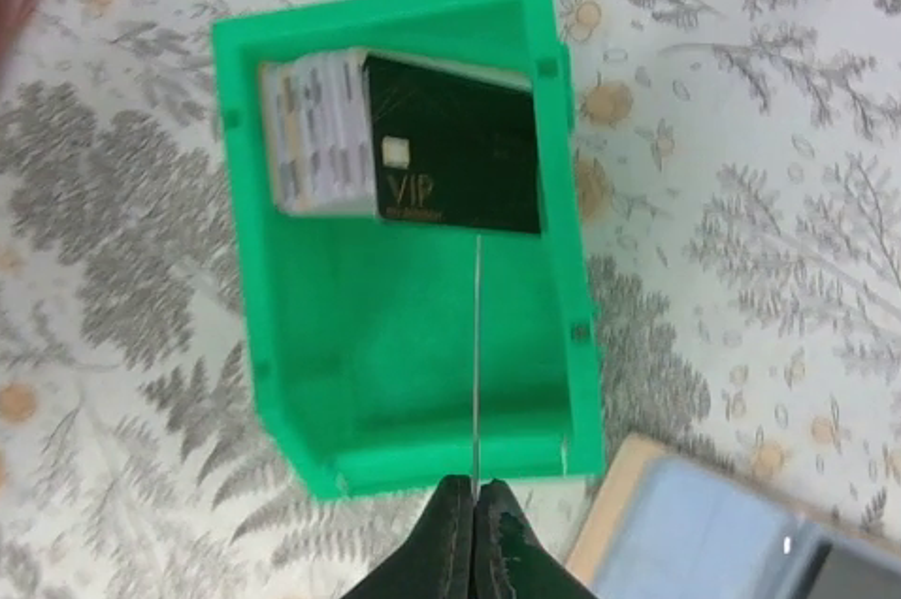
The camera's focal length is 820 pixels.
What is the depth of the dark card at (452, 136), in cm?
32.5
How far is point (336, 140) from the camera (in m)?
0.291
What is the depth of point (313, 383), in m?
0.323
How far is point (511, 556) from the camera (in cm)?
10.3
